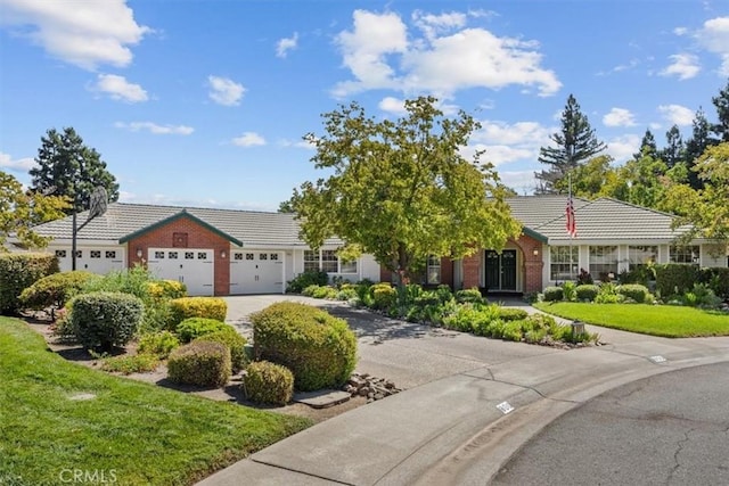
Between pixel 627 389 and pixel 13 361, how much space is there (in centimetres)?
971

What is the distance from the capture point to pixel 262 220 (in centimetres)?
3306

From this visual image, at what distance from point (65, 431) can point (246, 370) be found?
9.33ft

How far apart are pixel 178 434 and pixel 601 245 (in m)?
23.0

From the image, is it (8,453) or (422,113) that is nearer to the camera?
(8,453)

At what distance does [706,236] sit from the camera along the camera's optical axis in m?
21.3

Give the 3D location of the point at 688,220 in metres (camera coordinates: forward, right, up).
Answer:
(22.34, 12.78, 0.90)

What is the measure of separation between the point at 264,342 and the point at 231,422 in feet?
7.16

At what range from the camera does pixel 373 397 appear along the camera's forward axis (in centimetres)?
856

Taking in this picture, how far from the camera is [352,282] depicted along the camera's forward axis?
2897 cm

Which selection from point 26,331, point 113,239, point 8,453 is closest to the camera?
point 8,453

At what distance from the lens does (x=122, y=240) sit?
25.3m

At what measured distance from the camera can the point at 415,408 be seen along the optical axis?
809cm

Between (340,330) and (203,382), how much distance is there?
7.36ft

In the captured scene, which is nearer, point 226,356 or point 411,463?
point 411,463

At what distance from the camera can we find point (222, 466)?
570 cm

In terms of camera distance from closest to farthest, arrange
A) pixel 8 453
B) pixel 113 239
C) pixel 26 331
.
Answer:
1. pixel 8 453
2. pixel 26 331
3. pixel 113 239

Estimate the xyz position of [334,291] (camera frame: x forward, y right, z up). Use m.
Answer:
(25.78, -1.37, -2.23)

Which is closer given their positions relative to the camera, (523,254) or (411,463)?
(411,463)

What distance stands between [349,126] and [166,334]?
9.94 metres

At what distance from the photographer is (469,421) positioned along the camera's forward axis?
25.2ft

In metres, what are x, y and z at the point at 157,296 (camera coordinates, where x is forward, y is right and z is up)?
(13.81, -5.04, -1.31)

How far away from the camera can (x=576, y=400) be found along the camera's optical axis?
9016 mm
